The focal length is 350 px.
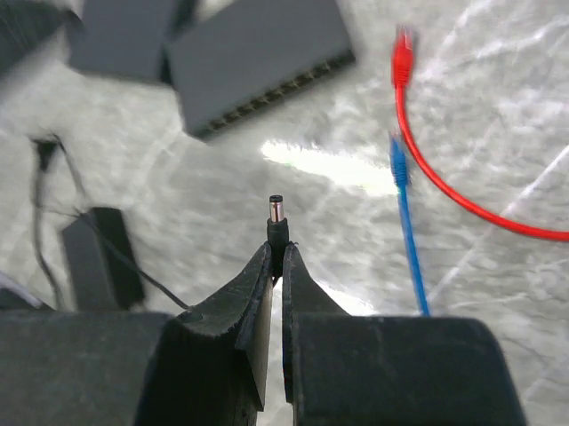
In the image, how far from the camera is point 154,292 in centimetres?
34.4

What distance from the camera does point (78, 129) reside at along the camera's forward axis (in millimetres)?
420

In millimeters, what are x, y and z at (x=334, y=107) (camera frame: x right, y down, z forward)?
(35, -84, 282)

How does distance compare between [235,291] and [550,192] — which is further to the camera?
[550,192]

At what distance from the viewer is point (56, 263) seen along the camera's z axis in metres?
0.415

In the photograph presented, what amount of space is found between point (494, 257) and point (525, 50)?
0.139m

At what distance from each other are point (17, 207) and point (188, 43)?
0.339 meters

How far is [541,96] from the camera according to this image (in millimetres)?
222

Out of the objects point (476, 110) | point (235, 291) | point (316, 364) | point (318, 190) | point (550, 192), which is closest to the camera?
point (316, 364)

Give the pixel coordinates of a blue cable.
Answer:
(404, 222)

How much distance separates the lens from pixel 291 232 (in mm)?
287

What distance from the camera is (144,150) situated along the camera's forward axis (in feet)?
1.210

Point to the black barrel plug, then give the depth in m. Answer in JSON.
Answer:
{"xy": [276, 217], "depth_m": 0.141}

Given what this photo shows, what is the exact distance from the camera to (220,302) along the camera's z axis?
86mm

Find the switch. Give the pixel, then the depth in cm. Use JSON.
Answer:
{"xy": [258, 62], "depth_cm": 28.6}

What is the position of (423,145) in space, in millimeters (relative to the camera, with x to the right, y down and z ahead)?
(95, -47, 250)

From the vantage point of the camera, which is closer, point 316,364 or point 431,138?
point 316,364

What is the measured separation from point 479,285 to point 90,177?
407 mm

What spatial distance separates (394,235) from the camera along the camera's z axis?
0.829 ft

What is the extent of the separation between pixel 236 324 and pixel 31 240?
0.491 meters
